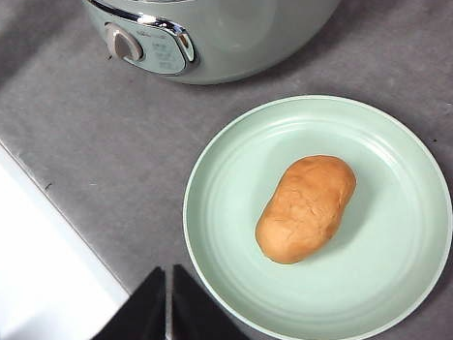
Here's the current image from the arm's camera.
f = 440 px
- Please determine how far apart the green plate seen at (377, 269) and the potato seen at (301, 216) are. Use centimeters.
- Looks like 7.8 centimeters.
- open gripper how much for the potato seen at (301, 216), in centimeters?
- Somewhere near 5.0 centimeters.
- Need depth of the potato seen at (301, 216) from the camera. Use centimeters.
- The potato seen at (301, 216) sits about 31.6 centimeters away.
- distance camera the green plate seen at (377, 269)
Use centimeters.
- Depth: 33.5 centimeters.
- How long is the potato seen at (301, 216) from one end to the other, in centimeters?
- That's around 8.9 centimeters.
